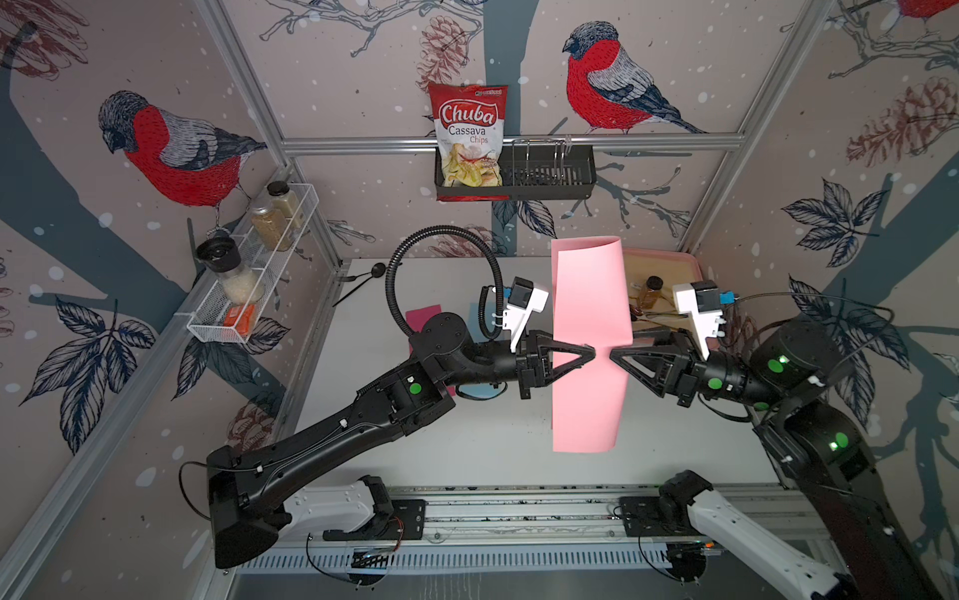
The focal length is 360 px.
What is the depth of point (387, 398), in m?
0.471
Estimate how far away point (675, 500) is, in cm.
65.3
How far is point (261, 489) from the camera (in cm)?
39.6
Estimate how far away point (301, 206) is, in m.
0.863
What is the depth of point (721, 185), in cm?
103.3
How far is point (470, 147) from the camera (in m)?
0.852
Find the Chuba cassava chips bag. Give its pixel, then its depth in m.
(468, 121), 0.833 m
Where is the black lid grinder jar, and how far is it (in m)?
(221, 254), 0.650 m
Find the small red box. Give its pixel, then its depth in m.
(242, 321), 0.664 m
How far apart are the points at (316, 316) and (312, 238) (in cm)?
24.7
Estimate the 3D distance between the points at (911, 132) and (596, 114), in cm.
56.9
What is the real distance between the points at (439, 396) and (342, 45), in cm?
80.1
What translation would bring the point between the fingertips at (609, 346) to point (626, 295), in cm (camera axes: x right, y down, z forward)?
0.9, -6.9, -3.7
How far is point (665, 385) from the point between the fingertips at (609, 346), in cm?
8.2
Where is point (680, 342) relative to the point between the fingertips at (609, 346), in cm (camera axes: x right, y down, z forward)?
7.8, -1.0, -3.5
